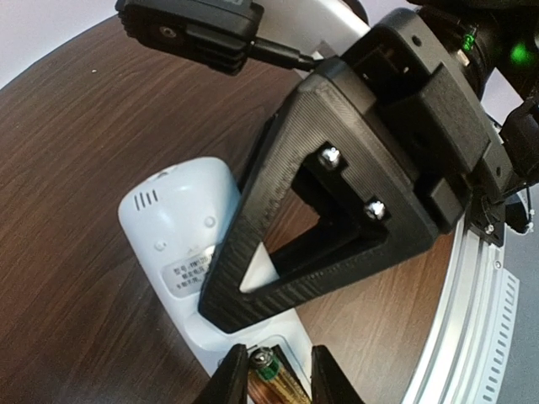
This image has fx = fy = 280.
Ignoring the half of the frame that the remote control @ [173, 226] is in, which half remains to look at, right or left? Right.
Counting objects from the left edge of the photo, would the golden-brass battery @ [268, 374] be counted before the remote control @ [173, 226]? No.
